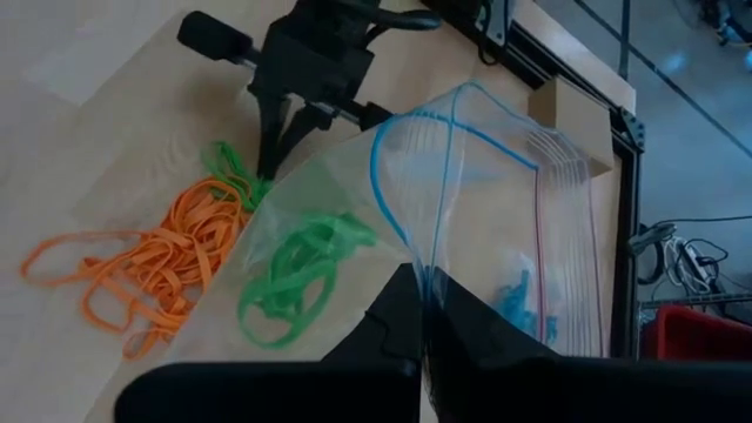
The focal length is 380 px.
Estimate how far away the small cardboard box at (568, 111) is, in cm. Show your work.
Actual span ≈ 13.6 cm
Endpoints: (541, 85), (613, 155)
Span in pixels = √((613 − 541)² + (155 − 85)²) = 100 px
Depth = focal length × actual span / span in pixels = 380 × 13.6 / 100 = 51.7 cm
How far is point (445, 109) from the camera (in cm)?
47.1
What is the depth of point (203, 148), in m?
0.326
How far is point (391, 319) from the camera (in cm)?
7.0
